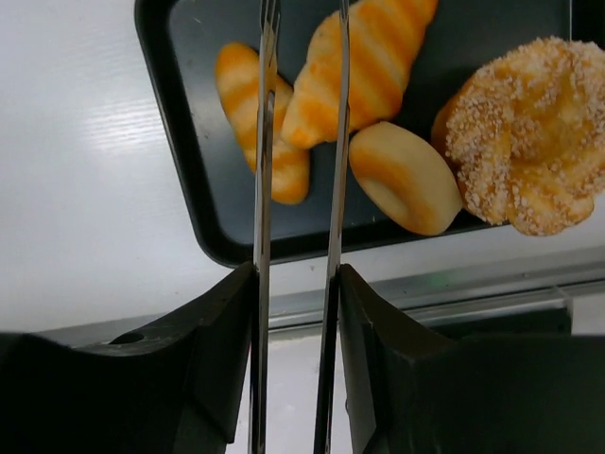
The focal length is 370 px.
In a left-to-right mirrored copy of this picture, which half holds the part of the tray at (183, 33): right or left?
right
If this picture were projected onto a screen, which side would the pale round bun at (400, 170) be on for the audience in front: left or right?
right
